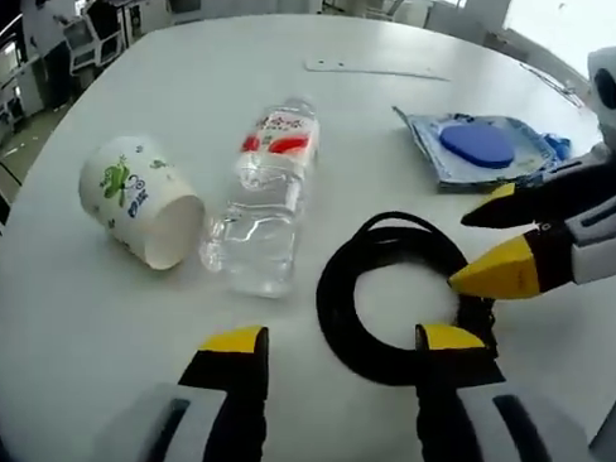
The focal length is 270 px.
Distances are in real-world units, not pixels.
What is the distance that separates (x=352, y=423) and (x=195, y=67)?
1.654 ft

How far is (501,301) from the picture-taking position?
0.156 metres

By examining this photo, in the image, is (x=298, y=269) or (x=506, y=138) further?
(x=506, y=138)

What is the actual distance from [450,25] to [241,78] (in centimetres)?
211.4

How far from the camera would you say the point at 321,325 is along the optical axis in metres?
0.147

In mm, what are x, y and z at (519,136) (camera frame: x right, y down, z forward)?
(277, -121, 252)

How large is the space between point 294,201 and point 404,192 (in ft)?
0.379

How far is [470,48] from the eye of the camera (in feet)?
2.389

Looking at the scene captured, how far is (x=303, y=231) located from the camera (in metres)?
0.187

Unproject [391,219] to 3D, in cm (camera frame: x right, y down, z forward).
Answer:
(6.4, -0.9, 19.6)

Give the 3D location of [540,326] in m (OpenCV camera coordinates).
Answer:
(0.180, 0.082, 0.140)

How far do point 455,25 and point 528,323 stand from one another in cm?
228.1

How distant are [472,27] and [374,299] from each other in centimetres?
227.5

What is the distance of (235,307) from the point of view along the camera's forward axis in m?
0.152

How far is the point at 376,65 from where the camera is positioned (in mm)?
401

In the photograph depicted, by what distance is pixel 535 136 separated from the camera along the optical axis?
0.785 ft

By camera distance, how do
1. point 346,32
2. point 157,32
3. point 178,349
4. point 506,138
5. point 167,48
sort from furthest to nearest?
point 157,32 > point 346,32 > point 167,48 > point 506,138 > point 178,349

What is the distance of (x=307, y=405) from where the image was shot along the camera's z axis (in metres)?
0.121

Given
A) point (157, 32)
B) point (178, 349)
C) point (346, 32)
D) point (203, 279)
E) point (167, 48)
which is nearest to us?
point (178, 349)

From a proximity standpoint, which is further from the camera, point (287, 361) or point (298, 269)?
point (298, 269)

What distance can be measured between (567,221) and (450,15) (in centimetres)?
231.3

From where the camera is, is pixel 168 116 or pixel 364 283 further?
pixel 168 116

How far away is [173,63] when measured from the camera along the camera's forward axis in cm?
38.4
